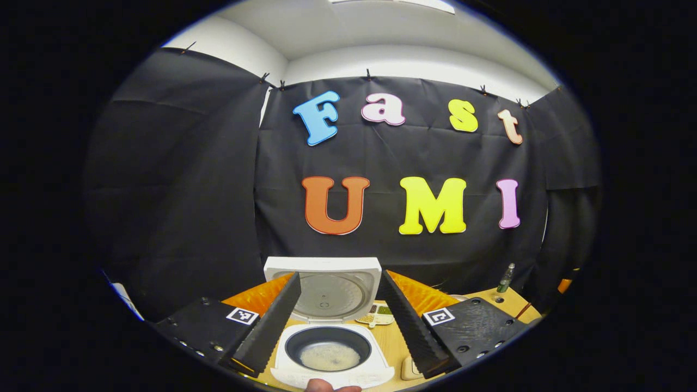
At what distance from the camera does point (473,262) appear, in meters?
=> 0.658 meters.
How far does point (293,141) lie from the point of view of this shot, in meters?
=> 0.844 meters.
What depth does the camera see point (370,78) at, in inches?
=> 30.7 inches.
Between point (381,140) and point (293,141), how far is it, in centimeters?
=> 45.6 centimeters.
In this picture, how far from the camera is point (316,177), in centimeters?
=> 82.9 centimeters.
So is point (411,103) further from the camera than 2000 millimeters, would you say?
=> No.
